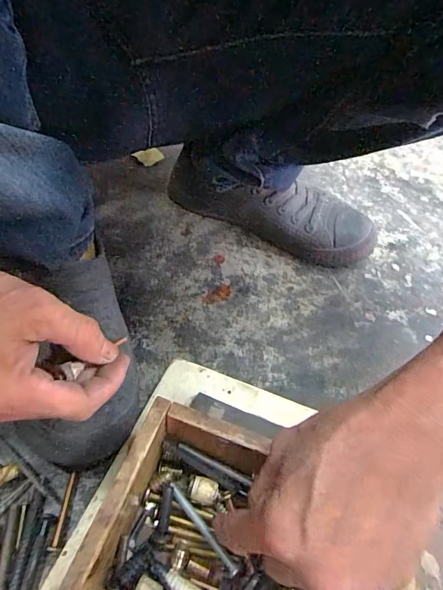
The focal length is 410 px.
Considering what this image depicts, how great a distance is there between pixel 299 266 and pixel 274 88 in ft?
0.653

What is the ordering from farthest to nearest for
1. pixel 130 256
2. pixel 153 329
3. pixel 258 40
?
pixel 130 256 → pixel 153 329 → pixel 258 40

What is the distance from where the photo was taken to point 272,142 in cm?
35.5

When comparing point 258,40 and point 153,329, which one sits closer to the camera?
point 258,40

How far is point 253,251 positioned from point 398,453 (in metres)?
0.328

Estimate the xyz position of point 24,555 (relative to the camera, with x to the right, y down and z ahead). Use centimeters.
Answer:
(-13.1, 17.3, 27.0)

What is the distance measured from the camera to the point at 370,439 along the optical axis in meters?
0.172

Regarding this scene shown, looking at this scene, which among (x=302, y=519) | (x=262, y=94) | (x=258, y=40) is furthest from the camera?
(x=262, y=94)

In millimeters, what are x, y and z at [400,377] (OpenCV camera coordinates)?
(77, 36, 177)

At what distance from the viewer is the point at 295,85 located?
12.04 inches

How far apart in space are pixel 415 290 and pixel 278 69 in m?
0.284

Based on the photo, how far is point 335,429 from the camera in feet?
0.589

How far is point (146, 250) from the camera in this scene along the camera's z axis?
0.463m

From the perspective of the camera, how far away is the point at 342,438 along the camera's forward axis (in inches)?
6.92

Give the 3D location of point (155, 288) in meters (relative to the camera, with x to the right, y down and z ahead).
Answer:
(-0.070, -0.007, 0.429)

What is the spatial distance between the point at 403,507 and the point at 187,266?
329 millimetres

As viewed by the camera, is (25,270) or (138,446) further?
(25,270)

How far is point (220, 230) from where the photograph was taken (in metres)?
0.491

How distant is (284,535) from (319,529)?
0.048ft

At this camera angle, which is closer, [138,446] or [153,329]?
[138,446]

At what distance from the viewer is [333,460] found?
174 millimetres

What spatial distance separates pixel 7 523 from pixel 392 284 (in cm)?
41.9

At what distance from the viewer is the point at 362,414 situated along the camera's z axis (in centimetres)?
17.7
